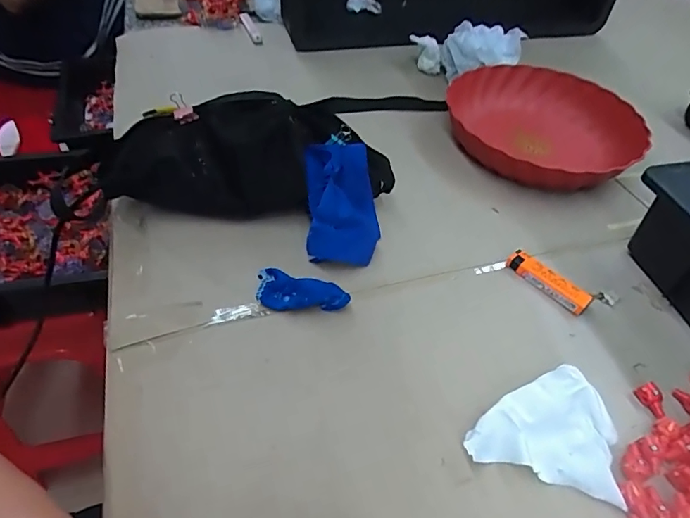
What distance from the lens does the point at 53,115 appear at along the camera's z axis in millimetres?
1143

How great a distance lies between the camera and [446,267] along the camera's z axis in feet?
1.483

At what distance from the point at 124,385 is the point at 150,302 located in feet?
0.245

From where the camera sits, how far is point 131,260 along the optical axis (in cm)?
44.7

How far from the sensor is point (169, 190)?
48.2cm

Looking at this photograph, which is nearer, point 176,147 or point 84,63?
point 176,147

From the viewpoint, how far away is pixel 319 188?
1.408 feet

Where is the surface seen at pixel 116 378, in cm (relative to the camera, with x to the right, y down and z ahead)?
(-18.0, 9.4, 36.9)

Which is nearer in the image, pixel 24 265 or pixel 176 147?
pixel 176 147

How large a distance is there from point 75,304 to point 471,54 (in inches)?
26.07

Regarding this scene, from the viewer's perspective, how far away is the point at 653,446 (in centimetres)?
34.2

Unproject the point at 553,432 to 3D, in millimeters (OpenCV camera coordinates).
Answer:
(149, 125, 337)

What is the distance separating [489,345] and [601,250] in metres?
0.197

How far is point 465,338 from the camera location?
38.0 centimetres

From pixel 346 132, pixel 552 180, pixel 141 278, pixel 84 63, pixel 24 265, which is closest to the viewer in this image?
pixel 141 278

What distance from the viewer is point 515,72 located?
68.1cm

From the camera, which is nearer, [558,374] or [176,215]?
[558,374]

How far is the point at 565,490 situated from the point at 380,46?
0.696 meters

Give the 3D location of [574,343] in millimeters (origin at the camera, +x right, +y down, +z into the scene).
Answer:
(201, 74, 410)

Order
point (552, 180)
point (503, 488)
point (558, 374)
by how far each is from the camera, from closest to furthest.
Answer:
point (503, 488) < point (558, 374) < point (552, 180)

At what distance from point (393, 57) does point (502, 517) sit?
26.82 inches

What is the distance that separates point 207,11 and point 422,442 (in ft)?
2.452

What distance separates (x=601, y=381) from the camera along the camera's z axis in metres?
0.391
